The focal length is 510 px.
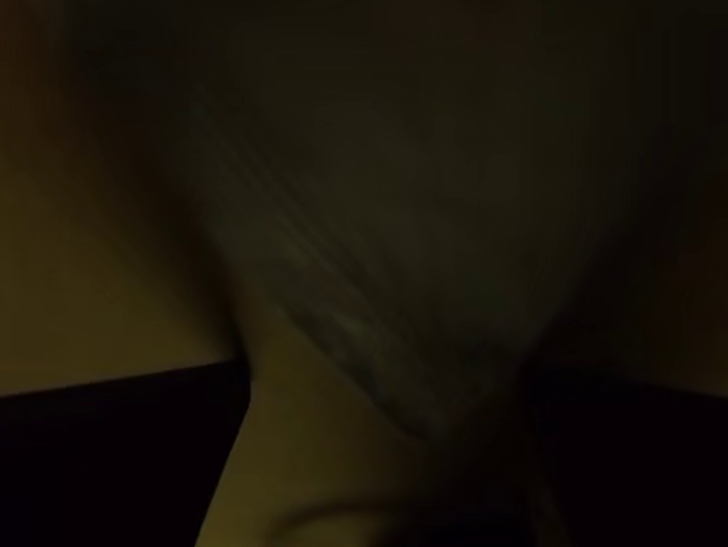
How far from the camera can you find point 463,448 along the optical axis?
135 millimetres

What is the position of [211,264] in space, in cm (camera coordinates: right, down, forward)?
(-3.2, -0.2, 10.4)

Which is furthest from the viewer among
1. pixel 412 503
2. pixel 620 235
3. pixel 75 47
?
pixel 412 503

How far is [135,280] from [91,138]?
3.3cm

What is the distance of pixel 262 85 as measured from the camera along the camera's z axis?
0.086 metres

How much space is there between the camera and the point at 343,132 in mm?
91

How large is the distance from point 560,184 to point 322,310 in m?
0.057

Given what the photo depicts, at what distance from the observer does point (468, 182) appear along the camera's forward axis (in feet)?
0.317

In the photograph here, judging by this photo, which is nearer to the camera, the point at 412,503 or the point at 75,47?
the point at 75,47

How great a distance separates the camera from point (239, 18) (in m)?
0.080

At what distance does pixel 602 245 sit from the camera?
0.104 metres

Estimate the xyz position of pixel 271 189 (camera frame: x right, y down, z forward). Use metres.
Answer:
(-0.018, -0.016, 0.096)

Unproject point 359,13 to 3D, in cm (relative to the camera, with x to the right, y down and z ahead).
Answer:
(-0.1, -4.5, 8.0)

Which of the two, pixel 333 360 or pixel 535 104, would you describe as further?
pixel 333 360

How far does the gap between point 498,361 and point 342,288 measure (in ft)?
0.141

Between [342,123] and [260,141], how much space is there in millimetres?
16

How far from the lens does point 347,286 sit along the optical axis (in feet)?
0.352

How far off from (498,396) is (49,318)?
116mm

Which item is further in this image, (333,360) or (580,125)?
(333,360)

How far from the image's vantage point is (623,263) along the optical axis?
0.106 m

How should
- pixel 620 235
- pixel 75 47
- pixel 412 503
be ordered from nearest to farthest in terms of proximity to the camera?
pixel 75 47
pixel 620 235
pixel 412 503

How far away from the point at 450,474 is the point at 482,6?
123 mm

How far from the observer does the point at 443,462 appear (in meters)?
0.137
